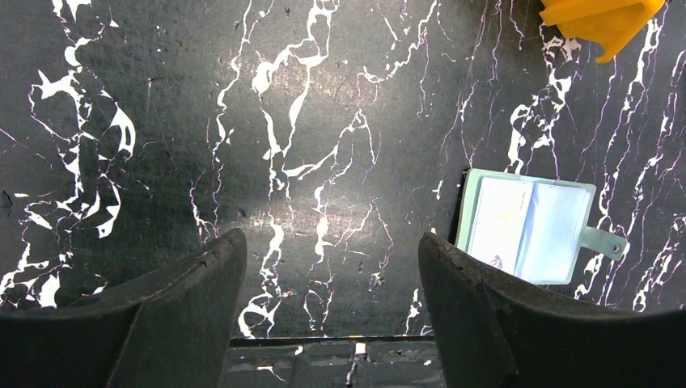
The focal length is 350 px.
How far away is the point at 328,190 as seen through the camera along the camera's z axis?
254mm

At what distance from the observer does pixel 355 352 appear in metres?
0.294

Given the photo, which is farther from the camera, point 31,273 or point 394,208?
point 394,208

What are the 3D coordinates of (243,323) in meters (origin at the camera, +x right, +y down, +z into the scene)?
(-0.068, 0.092, 0.254)

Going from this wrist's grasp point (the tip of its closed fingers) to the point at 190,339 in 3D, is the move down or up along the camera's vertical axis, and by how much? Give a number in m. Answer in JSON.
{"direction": "down", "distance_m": 0.021}

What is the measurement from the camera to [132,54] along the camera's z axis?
19.8 centimetres

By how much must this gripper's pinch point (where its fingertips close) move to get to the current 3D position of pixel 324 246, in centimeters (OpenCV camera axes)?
(-0.7, 1.9, 11.3)

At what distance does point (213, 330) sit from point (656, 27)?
17.96 inches

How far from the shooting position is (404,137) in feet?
0.872

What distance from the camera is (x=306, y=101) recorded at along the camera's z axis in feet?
0.773

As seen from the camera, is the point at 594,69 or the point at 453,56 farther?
the point at 594,69

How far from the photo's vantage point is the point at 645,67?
33.7 centimetres

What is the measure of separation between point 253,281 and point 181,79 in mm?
142

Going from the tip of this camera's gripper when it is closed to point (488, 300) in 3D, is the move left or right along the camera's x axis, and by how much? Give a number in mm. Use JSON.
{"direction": "right", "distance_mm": 38}

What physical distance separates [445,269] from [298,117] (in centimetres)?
15.7

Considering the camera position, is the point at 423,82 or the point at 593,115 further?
the point at 593,115

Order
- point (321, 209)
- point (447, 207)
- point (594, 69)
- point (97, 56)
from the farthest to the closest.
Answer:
point (594, 69) > point (447, 207) > point (321, 209) > point (97, 56)

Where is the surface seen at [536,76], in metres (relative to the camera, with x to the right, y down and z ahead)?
(0.171, -0.103, 0.296)

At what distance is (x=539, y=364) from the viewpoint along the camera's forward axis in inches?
2.42

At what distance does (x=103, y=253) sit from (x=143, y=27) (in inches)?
5.40

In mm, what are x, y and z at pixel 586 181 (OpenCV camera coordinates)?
(247, -16, 343)

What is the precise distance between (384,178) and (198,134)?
135mm

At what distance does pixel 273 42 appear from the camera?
0.221m

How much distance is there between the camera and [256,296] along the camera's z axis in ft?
0.830

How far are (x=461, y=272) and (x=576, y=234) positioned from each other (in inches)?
12.43

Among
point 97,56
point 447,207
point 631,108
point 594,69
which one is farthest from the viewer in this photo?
point 631,108

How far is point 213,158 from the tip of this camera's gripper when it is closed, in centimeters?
11.5
